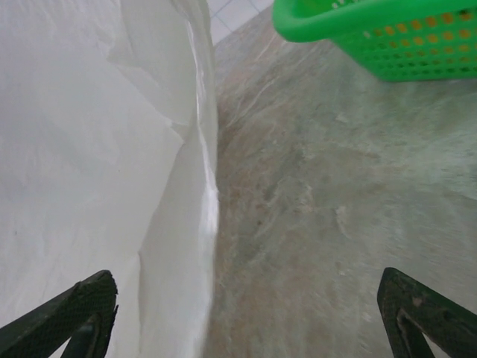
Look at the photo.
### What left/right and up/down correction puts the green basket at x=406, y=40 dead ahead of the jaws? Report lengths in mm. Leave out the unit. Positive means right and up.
+93, +72

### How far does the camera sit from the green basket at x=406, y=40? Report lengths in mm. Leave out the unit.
168

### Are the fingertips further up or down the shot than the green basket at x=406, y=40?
down

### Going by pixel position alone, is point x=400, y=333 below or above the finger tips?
below

